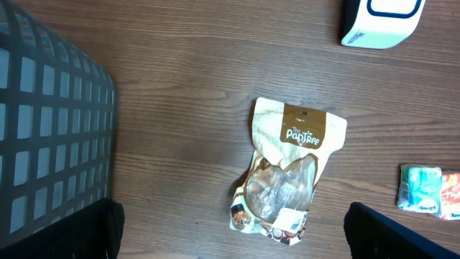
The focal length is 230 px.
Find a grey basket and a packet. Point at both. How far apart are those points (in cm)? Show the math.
Grey basket: at (58, 96), depth: about 22.2 cm
Packet: at (297, 132), depth: about 35.2 cm
Gap across the image: about 26.9 cm
Depth gap = 35.2 - 22.2 = 13.0 cm
Straight-line distance = sqrt(gap across the image^2 + depth gap^2) = sqrt(26.9^2 + 13.0^2) = 29.9 cm
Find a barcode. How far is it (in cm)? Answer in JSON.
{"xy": [296, 224], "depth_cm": 37.2}
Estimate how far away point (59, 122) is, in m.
0.23
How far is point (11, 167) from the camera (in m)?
0.17
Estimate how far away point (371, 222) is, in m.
0.08
